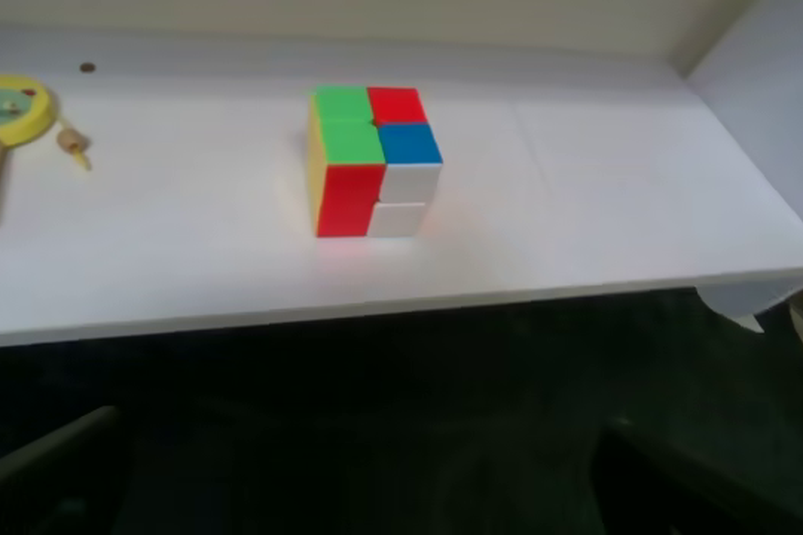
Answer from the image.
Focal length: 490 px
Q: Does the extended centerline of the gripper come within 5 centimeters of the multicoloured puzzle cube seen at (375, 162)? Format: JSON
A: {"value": true}
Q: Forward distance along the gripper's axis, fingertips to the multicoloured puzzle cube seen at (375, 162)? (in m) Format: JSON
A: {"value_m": 0.123}
